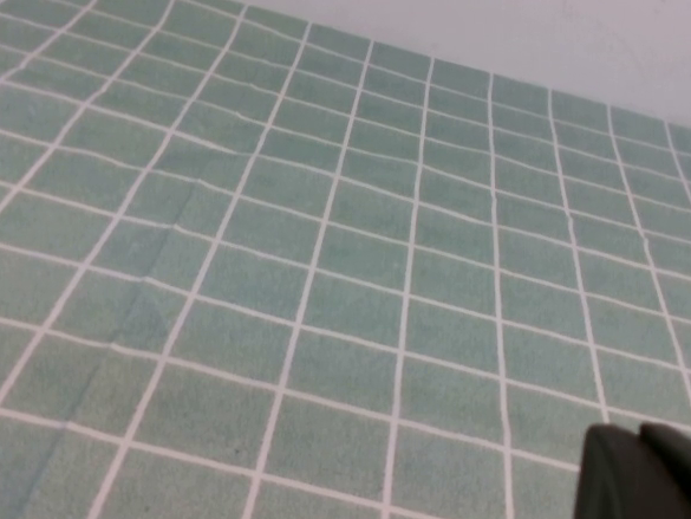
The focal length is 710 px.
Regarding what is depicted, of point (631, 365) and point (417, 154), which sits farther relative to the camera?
point (417, 154)

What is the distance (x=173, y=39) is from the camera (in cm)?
50.6

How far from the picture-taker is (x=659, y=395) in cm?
37.1

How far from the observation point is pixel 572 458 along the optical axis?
1.082ft

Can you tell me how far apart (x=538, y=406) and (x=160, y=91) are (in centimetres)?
29.7

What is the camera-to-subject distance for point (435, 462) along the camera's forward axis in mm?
309

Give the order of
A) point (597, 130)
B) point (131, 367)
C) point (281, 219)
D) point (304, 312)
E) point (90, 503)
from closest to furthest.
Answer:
point (90, 503)
point (131, 367)
point (304, 312)
point (281, 219)
point (597, 130)

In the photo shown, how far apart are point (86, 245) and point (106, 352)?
0.07 metres

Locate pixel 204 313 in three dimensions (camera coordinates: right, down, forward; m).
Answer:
(-0.066, 0.026, 0.335)

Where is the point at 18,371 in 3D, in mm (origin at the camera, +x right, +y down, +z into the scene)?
(-133, 46, 291)

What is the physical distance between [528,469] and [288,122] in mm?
265

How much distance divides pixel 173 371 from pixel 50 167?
0.15 meters

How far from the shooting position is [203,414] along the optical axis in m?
0.30

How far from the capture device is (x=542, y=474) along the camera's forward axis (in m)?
0.32

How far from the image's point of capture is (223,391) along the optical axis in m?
0.31

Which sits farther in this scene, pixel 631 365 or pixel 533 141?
pixel 533 141

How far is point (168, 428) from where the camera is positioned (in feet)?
0.95

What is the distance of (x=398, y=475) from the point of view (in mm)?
300

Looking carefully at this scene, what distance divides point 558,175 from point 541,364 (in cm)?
18.5

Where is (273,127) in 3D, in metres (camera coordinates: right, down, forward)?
(-0.046, -0.085, 0.461)

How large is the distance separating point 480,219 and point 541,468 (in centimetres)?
17.1

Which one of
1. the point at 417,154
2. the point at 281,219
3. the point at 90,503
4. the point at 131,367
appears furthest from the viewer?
the point at 417,154

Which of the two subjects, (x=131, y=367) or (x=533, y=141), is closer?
(x=131, y=367)
